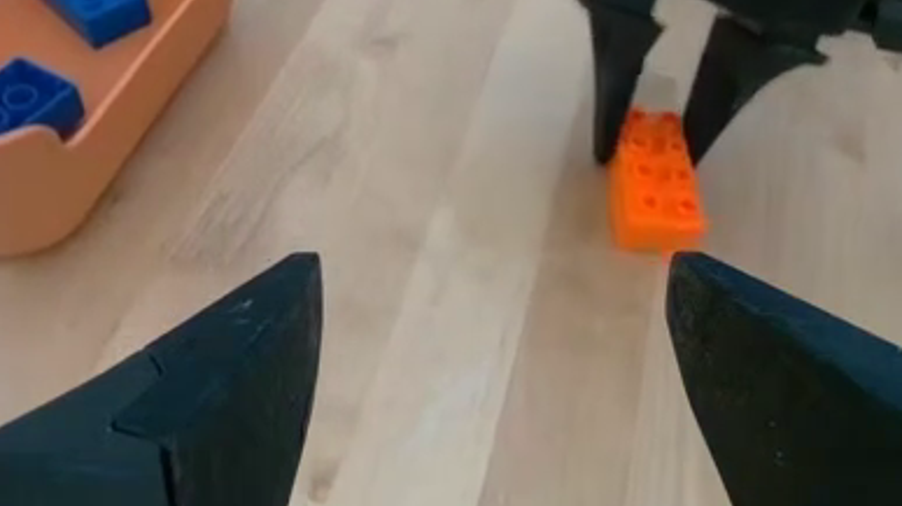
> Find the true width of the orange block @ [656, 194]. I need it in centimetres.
Approximately 3.4 centimetres.
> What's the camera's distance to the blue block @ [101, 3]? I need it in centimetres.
I'd estimate 35.0 centimetres.
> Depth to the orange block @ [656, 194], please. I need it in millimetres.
About 313 millimetres from the camera.
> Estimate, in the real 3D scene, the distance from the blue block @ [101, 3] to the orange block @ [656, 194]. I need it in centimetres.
Approximately 26.4 centimetres.
